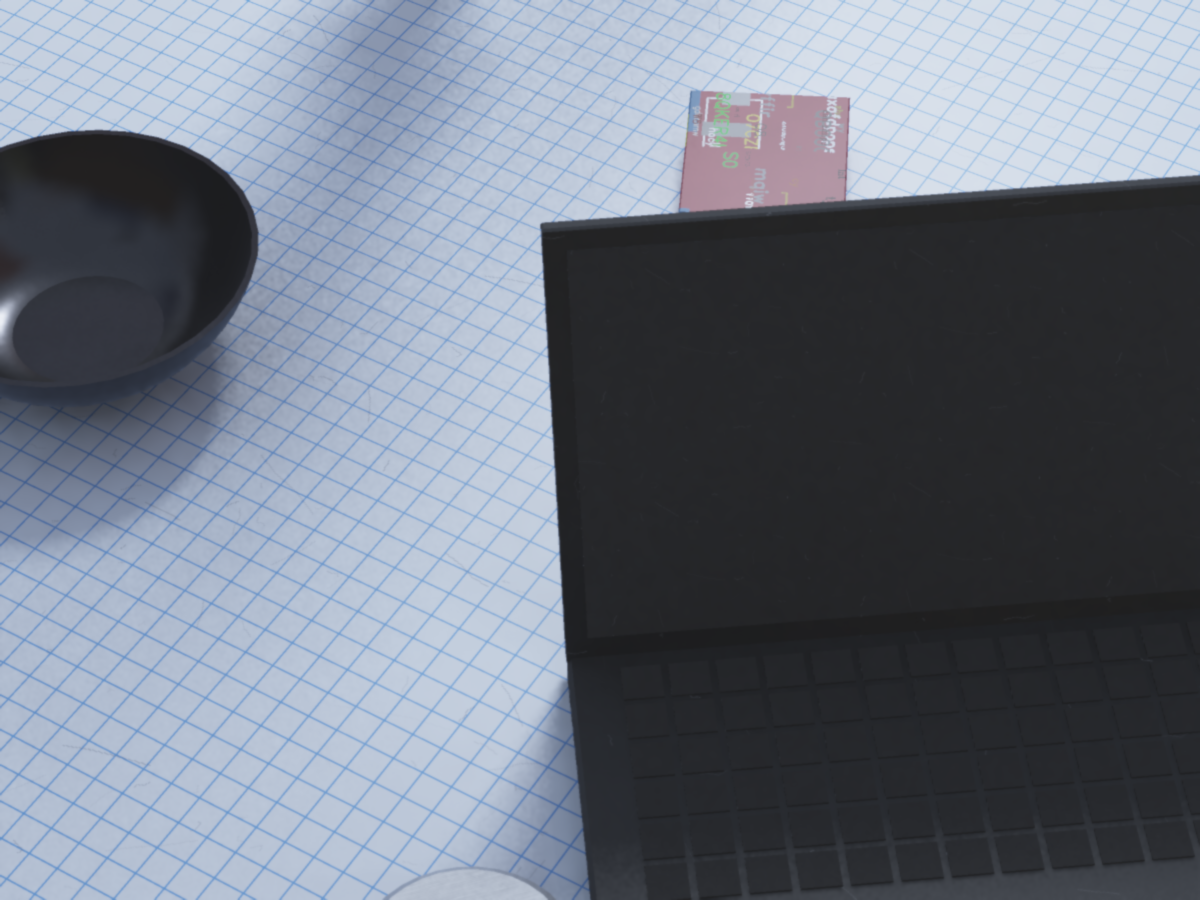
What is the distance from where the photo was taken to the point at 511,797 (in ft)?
3.725

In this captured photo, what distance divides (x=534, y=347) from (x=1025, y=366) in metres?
0.264

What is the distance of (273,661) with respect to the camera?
118.3 cm

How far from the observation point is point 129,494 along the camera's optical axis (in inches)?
49.01

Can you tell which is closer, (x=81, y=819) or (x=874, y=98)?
(x=81, y=819)

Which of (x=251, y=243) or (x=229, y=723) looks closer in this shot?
(x=229, y=723)

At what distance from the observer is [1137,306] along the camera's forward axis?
3.650 ft

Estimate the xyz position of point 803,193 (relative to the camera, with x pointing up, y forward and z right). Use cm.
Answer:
(11.6, 132.7, 9.2)

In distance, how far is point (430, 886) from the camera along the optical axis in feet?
3.498

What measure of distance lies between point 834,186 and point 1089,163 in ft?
0.438

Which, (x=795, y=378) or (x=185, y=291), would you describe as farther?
(x=185, y=291)

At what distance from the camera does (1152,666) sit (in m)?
1.158

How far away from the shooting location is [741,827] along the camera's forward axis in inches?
43.64

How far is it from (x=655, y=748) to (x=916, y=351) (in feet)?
0.602

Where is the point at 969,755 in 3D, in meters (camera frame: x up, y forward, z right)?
(-0.118, 1.131, 0.143)

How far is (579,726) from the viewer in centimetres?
114.3

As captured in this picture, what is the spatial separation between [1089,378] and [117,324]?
445 millimetres

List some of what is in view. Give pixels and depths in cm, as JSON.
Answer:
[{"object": "bowl", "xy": [114, 263], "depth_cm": 133.4}, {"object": "box", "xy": [763, 150], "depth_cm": 134.7}]
